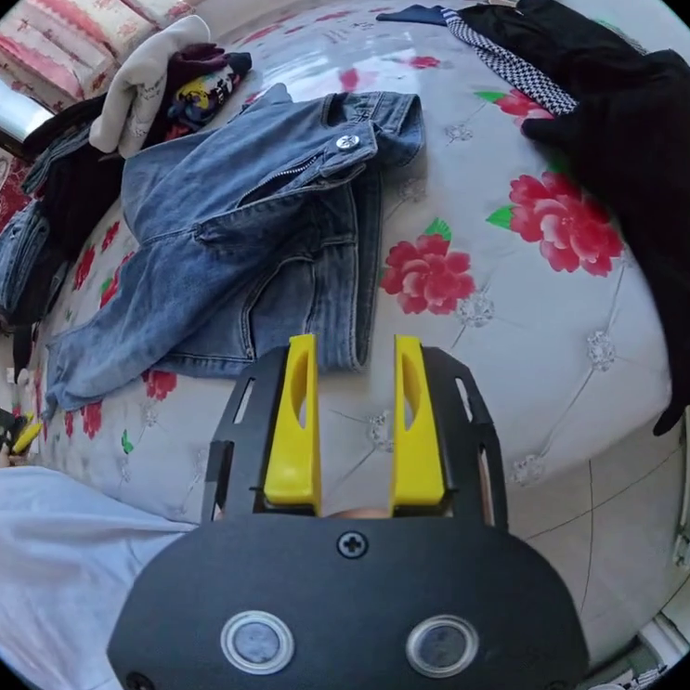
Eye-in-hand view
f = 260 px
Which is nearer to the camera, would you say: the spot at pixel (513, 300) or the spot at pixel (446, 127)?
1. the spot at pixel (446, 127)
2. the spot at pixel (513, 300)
2
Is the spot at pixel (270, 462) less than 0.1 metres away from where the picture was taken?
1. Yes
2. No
1
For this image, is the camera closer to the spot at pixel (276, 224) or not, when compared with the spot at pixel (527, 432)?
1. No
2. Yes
1
